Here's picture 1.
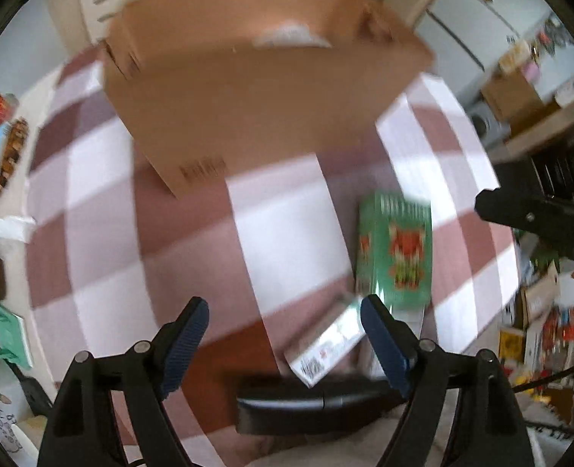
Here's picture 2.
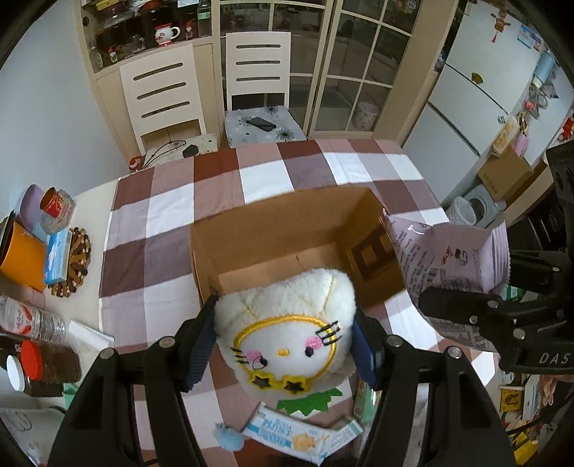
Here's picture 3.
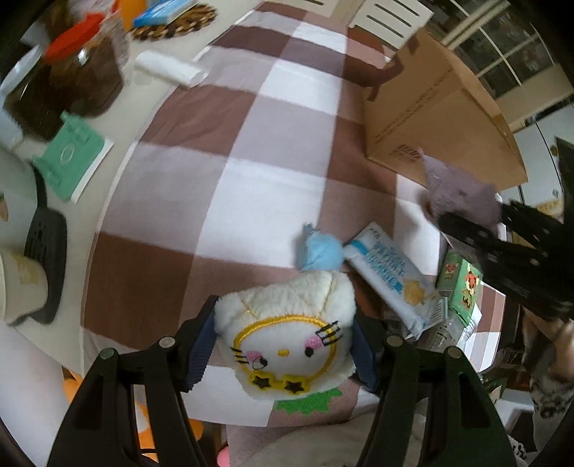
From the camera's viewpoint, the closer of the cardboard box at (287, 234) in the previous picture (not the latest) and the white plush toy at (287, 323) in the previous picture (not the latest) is the white plush toy.
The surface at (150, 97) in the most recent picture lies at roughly 19.9 cm from the camera.
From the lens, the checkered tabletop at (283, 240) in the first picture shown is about 23.2 cm away.
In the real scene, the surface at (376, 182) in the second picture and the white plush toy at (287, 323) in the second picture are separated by 51.6 cm, point to point.
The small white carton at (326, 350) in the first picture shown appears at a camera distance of 18.7 cm.
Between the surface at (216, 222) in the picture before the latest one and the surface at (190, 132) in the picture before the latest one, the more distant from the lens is the surface at (190, 132) in the picture before the latest one.
